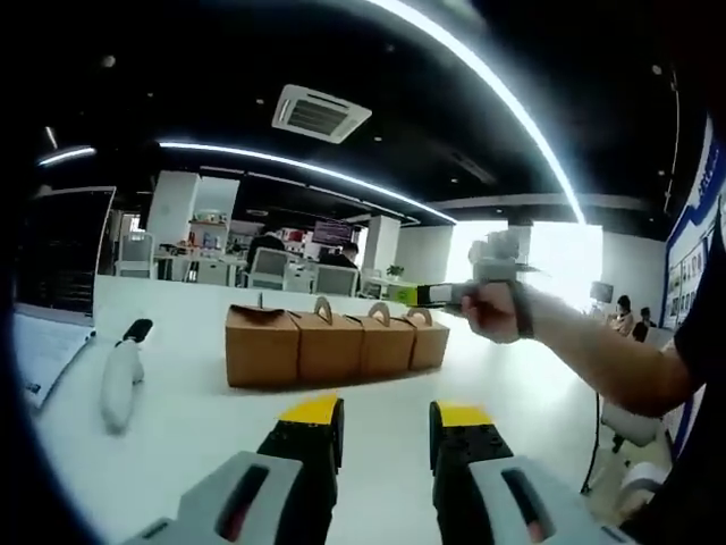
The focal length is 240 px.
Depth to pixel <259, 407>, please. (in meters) 0.2 m
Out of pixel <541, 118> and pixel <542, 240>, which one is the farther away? pixel <542, 240>
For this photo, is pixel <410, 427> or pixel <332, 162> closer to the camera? pixel <410, 427>
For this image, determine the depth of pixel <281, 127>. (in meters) 2.2 m
